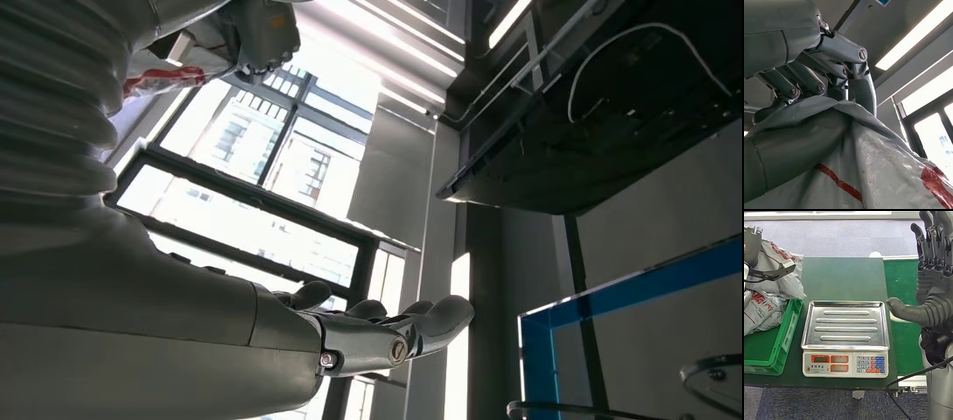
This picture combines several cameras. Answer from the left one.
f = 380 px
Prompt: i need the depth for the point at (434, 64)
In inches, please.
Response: 110.3 in

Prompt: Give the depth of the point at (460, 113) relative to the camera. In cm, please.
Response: 313.3 cm

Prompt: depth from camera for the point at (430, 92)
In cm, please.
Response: 287.7 cm

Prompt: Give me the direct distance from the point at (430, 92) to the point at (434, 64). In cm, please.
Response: 19.5 cm

